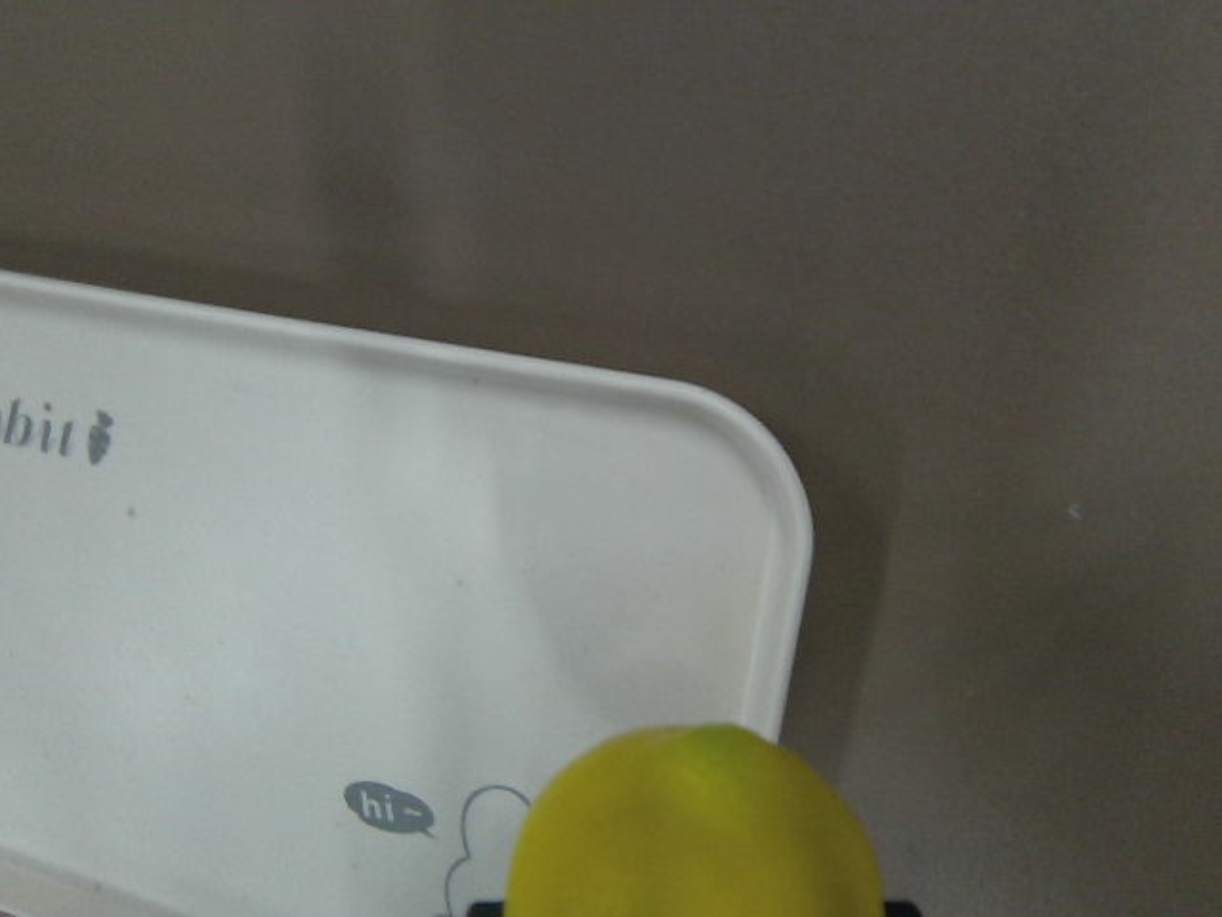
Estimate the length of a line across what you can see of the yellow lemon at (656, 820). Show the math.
Real span ~ 5.7 cm
Endpoints: (526, 820), (858, 820)
Span in the image = 858 - 526 = 332 px
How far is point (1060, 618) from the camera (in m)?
0.192
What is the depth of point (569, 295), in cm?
20.1
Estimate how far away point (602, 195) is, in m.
0.193
